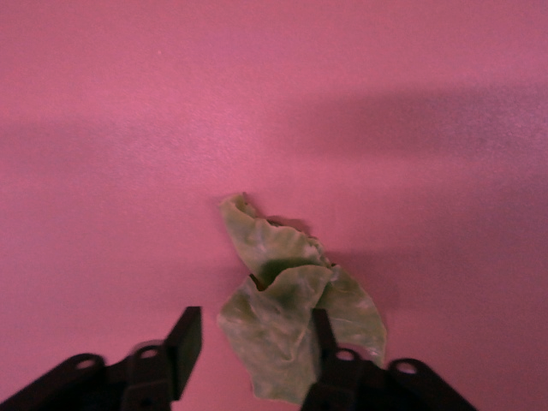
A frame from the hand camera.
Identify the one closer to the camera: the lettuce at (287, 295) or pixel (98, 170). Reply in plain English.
The lettuce at (287, 295), I think.
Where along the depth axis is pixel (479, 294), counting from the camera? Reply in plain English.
About 0.187 metres.
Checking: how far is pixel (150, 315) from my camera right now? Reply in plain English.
Depth: 0.219 metres.
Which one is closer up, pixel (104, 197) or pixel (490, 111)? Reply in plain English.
Pixel (490, 111), it seems.
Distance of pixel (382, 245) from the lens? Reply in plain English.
About 0.188 metres.
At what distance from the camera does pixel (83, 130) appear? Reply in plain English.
Maybe 0.196 metres.
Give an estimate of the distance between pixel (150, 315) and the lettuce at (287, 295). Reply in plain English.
Around 0.108 metres.
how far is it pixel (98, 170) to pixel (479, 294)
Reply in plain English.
Just about 0.235 metres.
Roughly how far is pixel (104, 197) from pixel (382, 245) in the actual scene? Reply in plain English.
About 0.170 metres apart.
